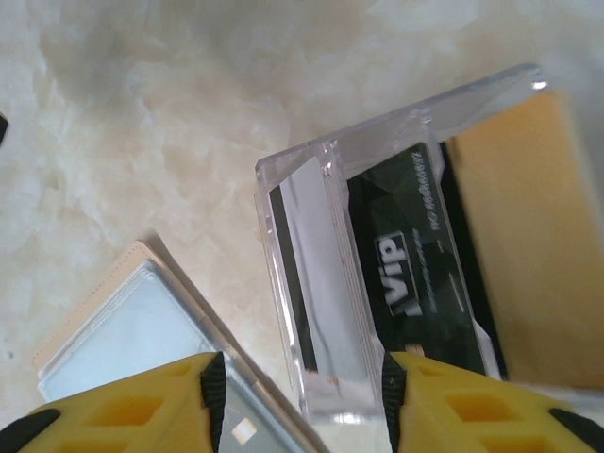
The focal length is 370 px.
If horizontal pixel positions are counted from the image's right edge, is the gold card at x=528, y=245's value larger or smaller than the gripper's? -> Smaller.
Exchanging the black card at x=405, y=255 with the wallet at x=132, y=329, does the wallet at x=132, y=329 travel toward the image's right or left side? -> Right.
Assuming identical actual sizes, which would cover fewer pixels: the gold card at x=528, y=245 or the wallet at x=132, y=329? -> The wallet.
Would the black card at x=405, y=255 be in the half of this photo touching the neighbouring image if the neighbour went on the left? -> No.
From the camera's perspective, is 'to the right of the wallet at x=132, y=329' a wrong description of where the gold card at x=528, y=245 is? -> No.
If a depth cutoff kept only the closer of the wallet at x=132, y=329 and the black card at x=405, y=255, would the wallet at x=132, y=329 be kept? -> No.
